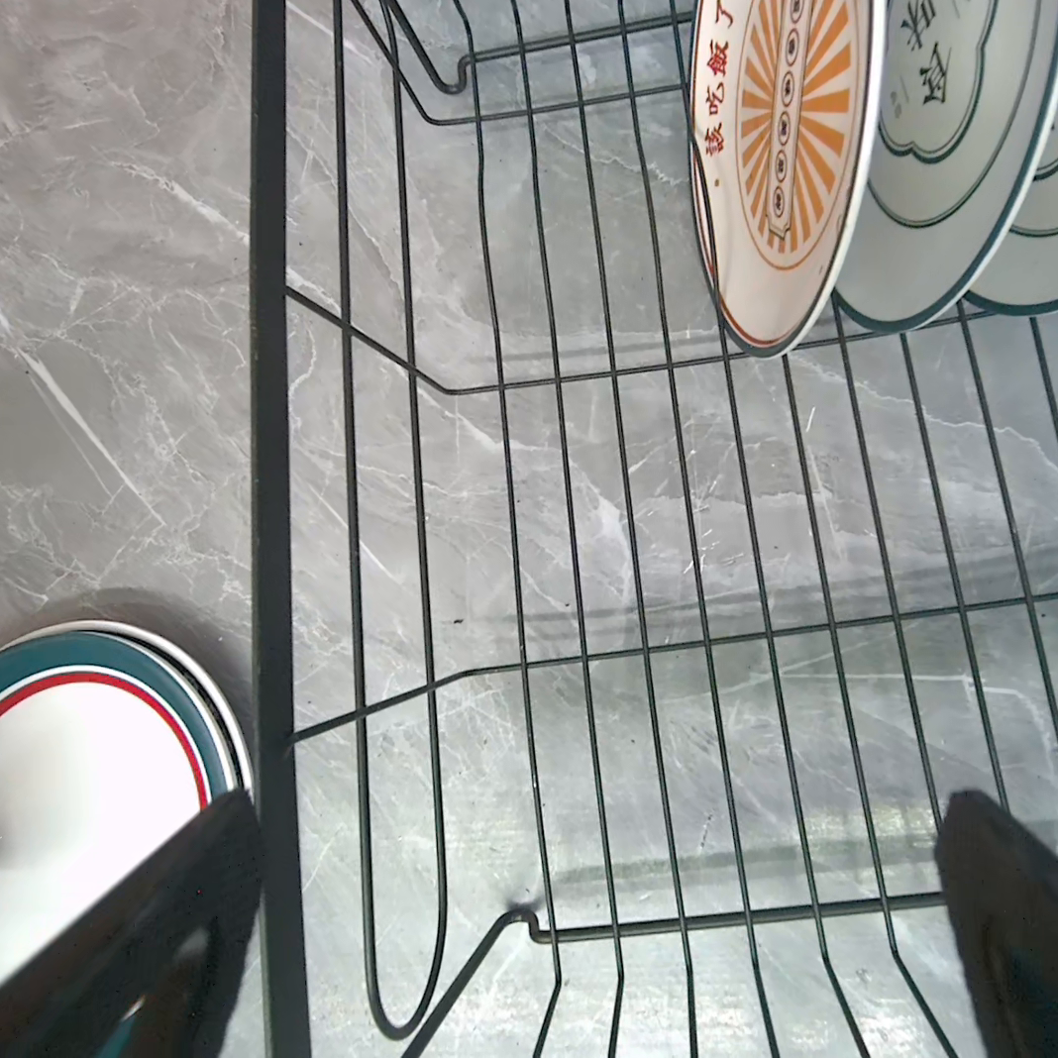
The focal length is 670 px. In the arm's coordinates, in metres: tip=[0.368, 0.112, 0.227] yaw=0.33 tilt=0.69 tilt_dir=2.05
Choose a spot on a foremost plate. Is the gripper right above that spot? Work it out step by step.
Foremost plate: pixel (787, 36)
Where the gripper would land: (660, 671)
Gap right in the picture ≈ 0.052 m
Gap up in the picture ≈ 0.208 m
Picture right, in the arm's axes = (cos(yaw), sin(yaw)) = (cos(0.33), sin(0.33)) = (0.946, 0.324)
Picture up, in the arm's axes = (-sin(yaw), cos(yaw)) = (-0.324, 0.946)
Move = gap right · picture right + gap up · picture up = 0.052 · (0.946, 0.324) + 0.208 · (-0.324, 0.946) = (-0.018, 0.214) m
Goal = tip + move = (0.368, 0.112) + (-0.018, 0.214) = (0.350, 0.326) m
Distance to move = √((-0.018)² + 0.214²) = 0.215 m
Lined up (within 0.02 m)? 0.215 ≥ 0.02, so no
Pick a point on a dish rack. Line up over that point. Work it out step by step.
Dish rack: pixel (675, 601)
Where the gripper would land: (660, 671)
Gap right in the picture ≈ 0.008 m
Gap up in the picture ≈ 0.028 m
Picture right, in the arm's axes = (cos(yaw), sin(yaw)) = (cos(0.33), sin(0.33)) = (0.946, 0.324)
Picture up, in the arm's axes = (-sin(yaw), cos(yaw)) = (-0.324, 0.946)
Move = gap right · picture right + gap up · picture up = 0.008 · (0.946, 0.324) + 0.028 · (-0.324, 0.946) = (-0.002, 0.029) m
Goal = tip + move = (0.368, 0.112) + (-0.002, 0.029) = (0.366, 0.141) m
Distance to move = √((-0.002)² + 0.029²) = 0.029 m
Lined up already (within 0.02 m)? 0.029 ≥ 0.02, so no
